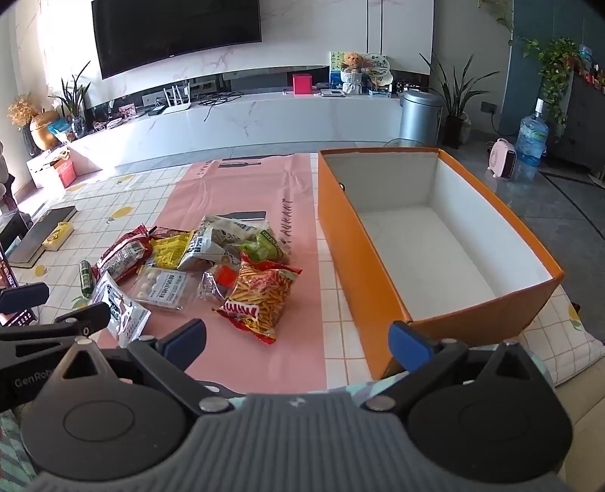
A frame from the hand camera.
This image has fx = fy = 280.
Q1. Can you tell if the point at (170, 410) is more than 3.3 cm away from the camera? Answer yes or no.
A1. Yes.

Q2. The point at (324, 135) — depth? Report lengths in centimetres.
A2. 172.5 cm.

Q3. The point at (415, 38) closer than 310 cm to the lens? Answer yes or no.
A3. Yes.

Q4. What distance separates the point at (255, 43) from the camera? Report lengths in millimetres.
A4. 1469 mm.

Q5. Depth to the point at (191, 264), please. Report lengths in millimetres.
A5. 368 mm.

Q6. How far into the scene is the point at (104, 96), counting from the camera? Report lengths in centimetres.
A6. 158.2 cm.

